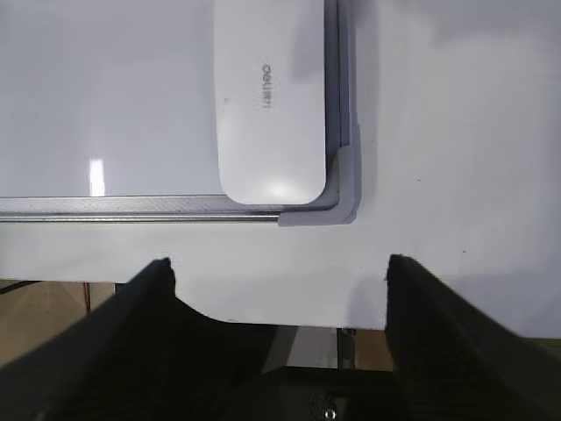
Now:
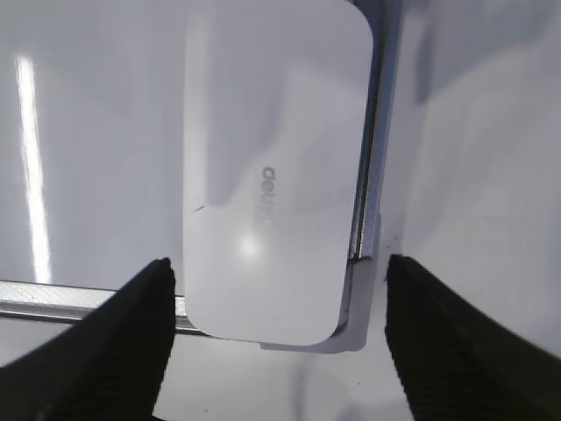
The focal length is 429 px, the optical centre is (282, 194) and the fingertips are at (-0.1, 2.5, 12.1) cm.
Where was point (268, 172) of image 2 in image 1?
[266, 68]
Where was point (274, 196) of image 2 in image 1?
[271, 84]
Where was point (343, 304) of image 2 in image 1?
[332, 181]
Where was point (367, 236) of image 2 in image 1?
[346, 128]
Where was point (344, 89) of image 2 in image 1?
out of view
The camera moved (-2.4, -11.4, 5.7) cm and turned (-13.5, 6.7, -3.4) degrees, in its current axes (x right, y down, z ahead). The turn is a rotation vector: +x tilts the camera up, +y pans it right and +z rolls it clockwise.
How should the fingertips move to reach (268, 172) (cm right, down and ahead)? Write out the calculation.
Match in image 1: (266, 68)
Lens distortion: small
Corrected for the turn = (266, 68) rotated by (13.5, -6.7, 3.4) degrees = (222, -57)
Shift in y = -57 - 172 = -229 px
Pixels from centre = -57 - 194 = -251 px
Depth = (focal length * move down - pixels from centre * move ahead) / shift = (429 * (-11.4) - (-251) * 5.7) / (-229) = (-4890.6 - (-1430.7)) / (-229) = -3459.9 / (-229) = 15.1 cm
Right of the camera = (x - centre x) * depth / focal length = (268 - 282) * 15.1 / 429 = -0.5 cm
Down from the camera = (y - centre y) * depth / focal length = (172 - 194) * 15.1 / 429 = -0.8 cm
Offset = (right, down, depth) - fingertips = (-0.5, -0.8, 15.1) - (-0.1, 2.5, 12.1) = (-0.4, -3.3, 3.0) cm
Is that point where the fingertips would close? no
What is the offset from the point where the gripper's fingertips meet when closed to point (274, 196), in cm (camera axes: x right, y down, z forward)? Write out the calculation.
Match in image 1: (271, 84)
Lens distortion: small
Corrected for the turn = (271, 84) rotated by (13.5, -6.7, 3.4) degrees = (227, -37)
Shift in y = -37 - 196 = -233 px
Pixels from centre = -37 - 194 = -231 px
Depth = (focal length * move down - pixels from centre * move ahead) / shift = (429 * (-11.4) - (-231) * 5.7) / (-233) = (-4890.6 - (-1316.7)) / (-233) = -3573.9 / (-233) = 15.3 cm
Right of the camera = (x - centre x) * depth / focal length = (274 - 282) * 15.3 / 429 = -0.3 cm
Down from the camera = (y - centre y) * depth / focal length = (196 - 194) * 15.3 / 429 = 0.1 cm
Offset = (right, down, depth) - fingertips = (-0.3, 0.1, 15.3) - (-0.1, 2.5, 12.1) = (-0.2, -2.4, 3.2) cm
Is that point where the fingertips would close? no
